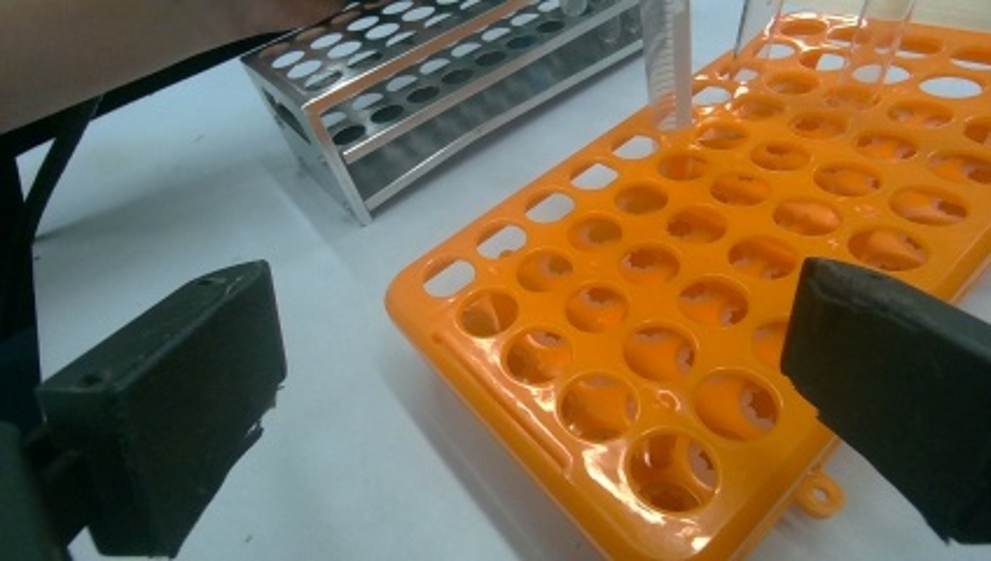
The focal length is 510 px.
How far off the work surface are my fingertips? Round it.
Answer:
8 centimetres
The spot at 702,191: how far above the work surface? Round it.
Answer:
5 centimetres
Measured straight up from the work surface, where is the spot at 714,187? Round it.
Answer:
5 centimetres
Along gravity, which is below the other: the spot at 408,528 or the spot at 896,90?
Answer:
the spot at 408,528
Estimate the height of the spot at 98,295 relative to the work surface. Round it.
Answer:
0 centimetres
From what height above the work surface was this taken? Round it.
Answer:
17 centimetres
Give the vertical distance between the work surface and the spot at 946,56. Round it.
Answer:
5 centimetres
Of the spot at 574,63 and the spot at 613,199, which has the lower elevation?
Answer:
the spot at 574,63
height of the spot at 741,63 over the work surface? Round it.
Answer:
5 centimetres
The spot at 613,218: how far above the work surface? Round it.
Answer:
5 centimetres
